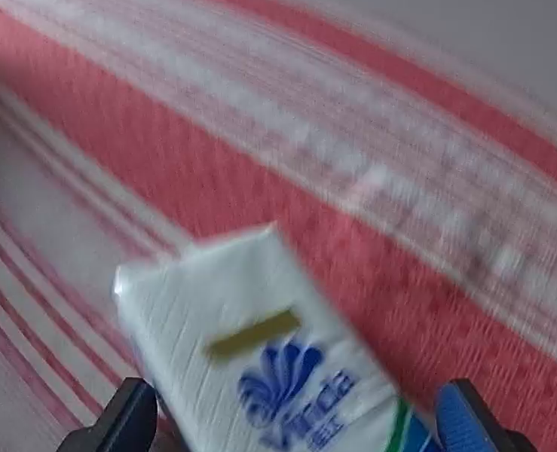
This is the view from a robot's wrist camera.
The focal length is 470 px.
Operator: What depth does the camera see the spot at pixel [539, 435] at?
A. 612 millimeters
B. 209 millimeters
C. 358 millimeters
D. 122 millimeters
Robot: D. 122 millimeters
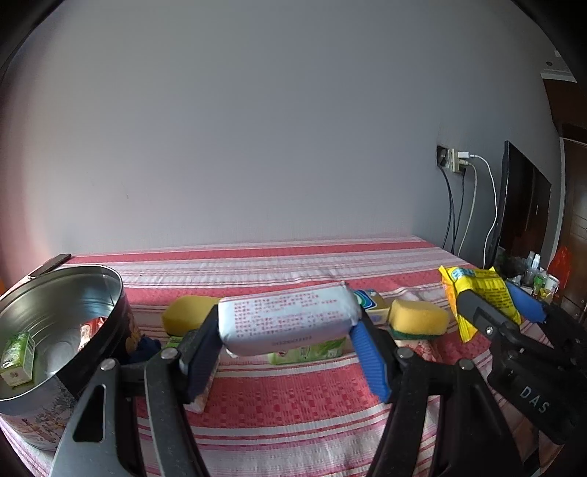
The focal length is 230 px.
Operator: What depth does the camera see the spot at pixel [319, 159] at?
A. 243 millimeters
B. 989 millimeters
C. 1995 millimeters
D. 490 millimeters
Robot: D. 490 millimeters
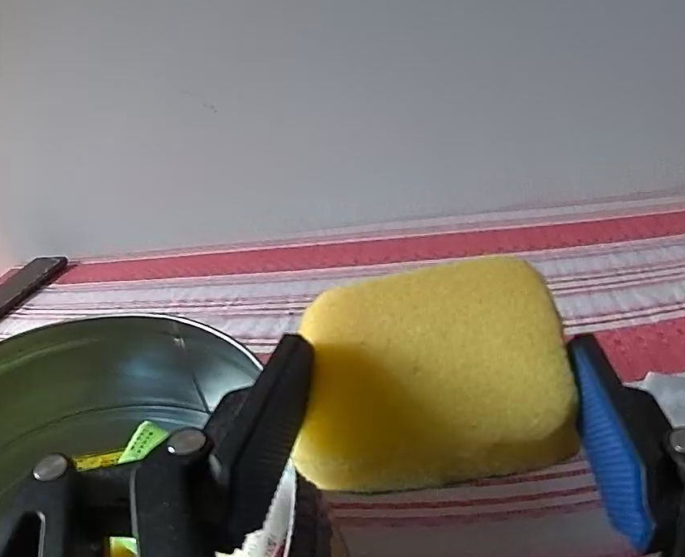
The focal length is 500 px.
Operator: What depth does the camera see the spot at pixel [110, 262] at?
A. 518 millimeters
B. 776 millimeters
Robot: A. 518 millimeters
